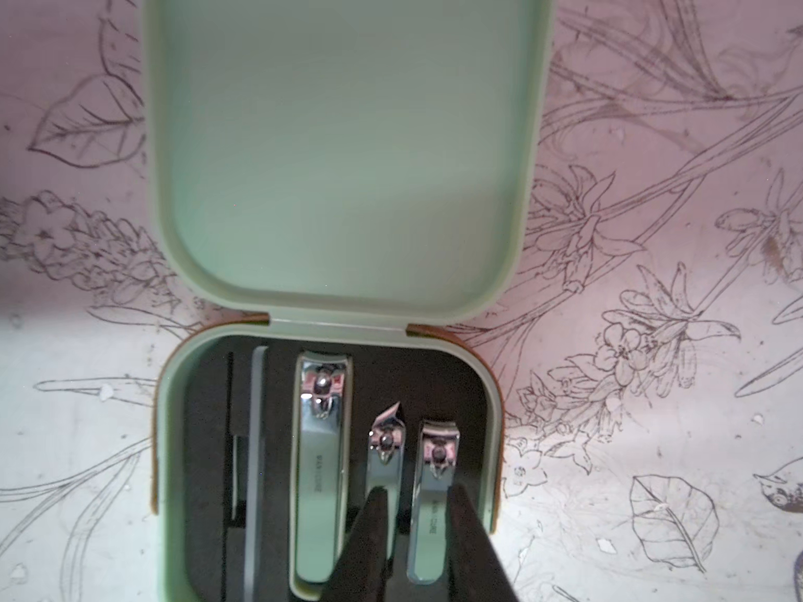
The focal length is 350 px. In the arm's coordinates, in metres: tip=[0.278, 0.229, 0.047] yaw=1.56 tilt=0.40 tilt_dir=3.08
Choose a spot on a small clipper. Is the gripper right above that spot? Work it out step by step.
Small clipper: at (441, 436)
Going straight down, the gripper lands at: (419, 463)
Gap right in the picture ≈ 0.007 m
Gap up in the picture ≈ 0.009 m
Picture right, in the arm's axes = (cos(yaw), sin(yaw)) = (cos(1.56), sin(1.56)) = (0.011, 1.000)
Picture up, in the arm's axes = (-sin(yaw), cos(yaw)) = (-1.000, 0.011)
Move = gap right · picture right + gap up · picture up = 0.007 · (0.011, 1.000) + 0.009 · (-1.000, 0.011) = (-0.009, 0.007) m
New position = tip + move = (0.278, 0.229) + (-0.009, 0.007) = (0.269, 0.236) m
Distance to move = √((-0.009)² + 0.007²) = 0.011 m
Lined up (within 0.02 m)? 0.011 < 0.02, so yes
